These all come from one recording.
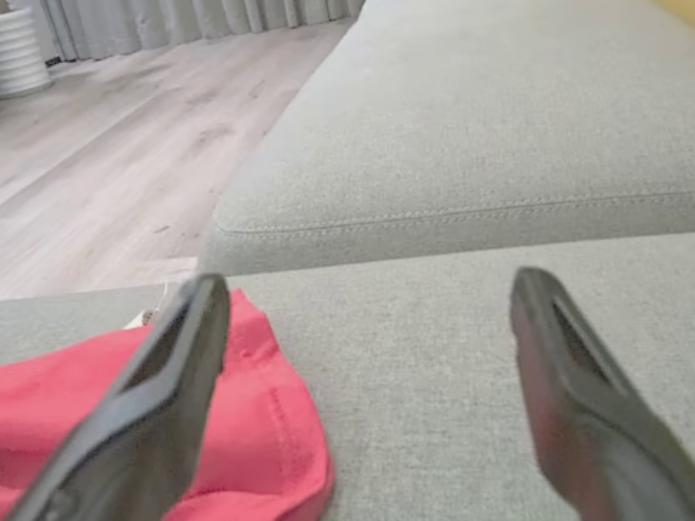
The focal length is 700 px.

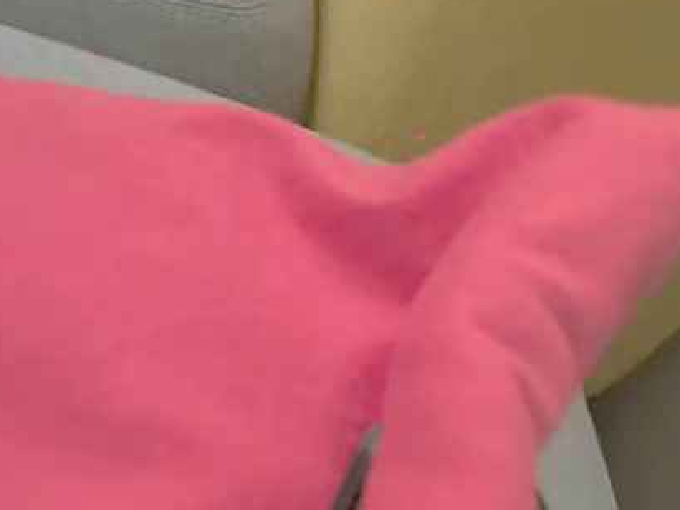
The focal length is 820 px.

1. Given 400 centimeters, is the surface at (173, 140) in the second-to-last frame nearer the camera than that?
yes
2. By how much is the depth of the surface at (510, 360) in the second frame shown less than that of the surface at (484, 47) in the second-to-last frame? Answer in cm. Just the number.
76.3
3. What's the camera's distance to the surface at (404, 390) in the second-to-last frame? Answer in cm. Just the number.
28.6
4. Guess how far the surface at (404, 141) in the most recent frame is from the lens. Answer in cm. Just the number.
46.0
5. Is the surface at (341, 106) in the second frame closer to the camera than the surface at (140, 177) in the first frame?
yes
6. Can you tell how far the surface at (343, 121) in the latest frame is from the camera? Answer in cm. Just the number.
48.8
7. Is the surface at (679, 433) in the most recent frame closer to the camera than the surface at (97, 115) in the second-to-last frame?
yes
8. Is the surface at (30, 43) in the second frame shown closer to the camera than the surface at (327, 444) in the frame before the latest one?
no
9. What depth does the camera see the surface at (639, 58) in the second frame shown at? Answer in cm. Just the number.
40.5
